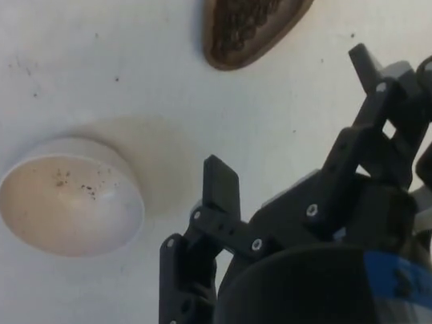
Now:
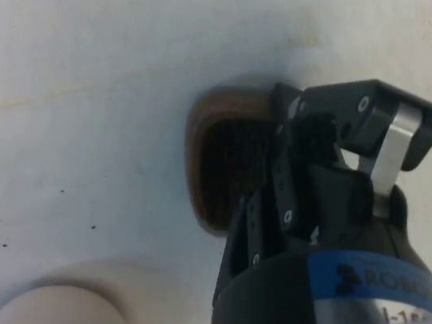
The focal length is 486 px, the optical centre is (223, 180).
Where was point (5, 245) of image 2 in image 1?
[35, 95]
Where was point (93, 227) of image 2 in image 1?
[116, 79]
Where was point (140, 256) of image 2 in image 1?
[153, 115]
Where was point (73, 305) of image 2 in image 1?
[94, 148]
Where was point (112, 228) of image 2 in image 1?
[133, 81]
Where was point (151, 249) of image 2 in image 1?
[163, 108]
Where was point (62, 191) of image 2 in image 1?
[96, 34]
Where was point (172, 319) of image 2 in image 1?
[171, 192]
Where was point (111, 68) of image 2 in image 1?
out of view
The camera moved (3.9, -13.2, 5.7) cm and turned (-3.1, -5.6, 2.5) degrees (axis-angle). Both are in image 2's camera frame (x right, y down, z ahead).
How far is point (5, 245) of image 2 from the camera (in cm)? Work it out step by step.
In image 1: (35, 95)
Lens distortion: small
With the camera's turn undone = (35, 95) rotated by (3.1, 5.6, -2.5) degrees = (82, 78)
Parallax in y = 78 - 245 = -167 px
Pixels from centre = 78 - 180 = -102 px
Depth = (focal length × move down - pixels from centre × move ahead) / parallax = (486 × (-13.2) - (-102) × 5.7) / (-167) = (-6415.2 - (-581.4)) / (-167) = -5833.8 / (-167) = 34.9 cm
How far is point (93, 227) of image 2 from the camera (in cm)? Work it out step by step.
In image 1: (116, 79)
Lens distortion: small
With the camera's turn undone = (116, 79) rotated by (3.1, 5.6, -2.5) degrees = (159, 57)
Parallax in y = 57 - 227 = -170 px
Pixels from centre = 57 - 180 = -123 px
Depth = (focal length × move down - pixels from centre × move ahead) / parallax = (486 × (-13.2) - (-123) × 5.7) / (-170) = (-6415.2 - (-701.1)) / (-170) = -5714.1 / (-170) = 33.6 cm
